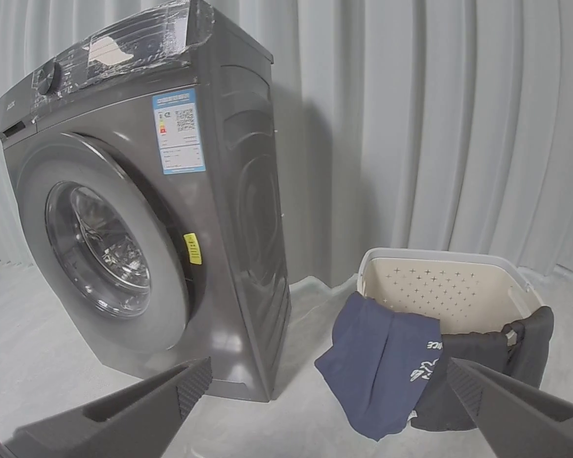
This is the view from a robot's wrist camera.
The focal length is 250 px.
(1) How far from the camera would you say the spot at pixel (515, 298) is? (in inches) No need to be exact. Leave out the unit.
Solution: 17
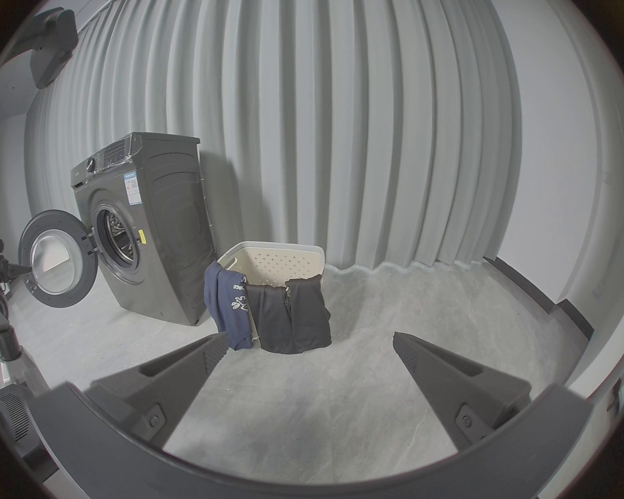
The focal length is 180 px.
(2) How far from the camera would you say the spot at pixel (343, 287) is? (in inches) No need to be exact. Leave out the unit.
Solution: 41
